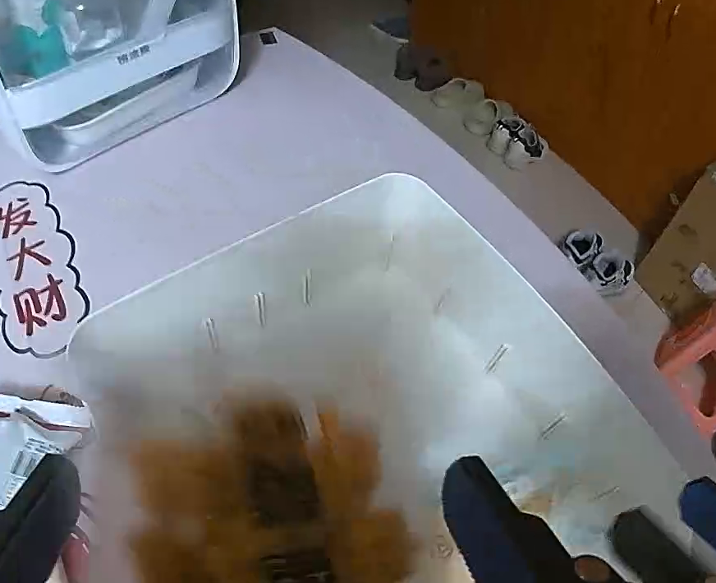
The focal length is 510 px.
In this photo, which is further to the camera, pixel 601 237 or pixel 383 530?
pixel 601 237

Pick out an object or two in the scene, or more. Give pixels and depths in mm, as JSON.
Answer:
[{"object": "table", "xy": [176, 181], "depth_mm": 433}]

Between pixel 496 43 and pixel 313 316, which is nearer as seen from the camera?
pixel 313 316

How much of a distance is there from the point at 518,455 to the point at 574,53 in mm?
1652

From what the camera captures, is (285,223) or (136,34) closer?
(285,223)

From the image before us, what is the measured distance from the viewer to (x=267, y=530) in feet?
0.88

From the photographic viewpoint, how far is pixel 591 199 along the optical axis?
1.67 metres

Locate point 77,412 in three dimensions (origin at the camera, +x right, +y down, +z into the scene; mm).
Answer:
(-168, 73, 266)

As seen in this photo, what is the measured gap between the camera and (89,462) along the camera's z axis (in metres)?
0.28

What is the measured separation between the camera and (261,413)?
0.31m

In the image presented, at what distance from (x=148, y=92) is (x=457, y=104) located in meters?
1.63

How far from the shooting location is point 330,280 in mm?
366

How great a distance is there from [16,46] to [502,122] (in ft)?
5.54

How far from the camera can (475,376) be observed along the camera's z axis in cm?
34.9

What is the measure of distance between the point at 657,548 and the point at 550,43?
184.1cm

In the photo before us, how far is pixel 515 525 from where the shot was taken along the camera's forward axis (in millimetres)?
86

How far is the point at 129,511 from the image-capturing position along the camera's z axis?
263 mm

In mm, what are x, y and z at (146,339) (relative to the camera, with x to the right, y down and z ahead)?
(-124, 28, 279)
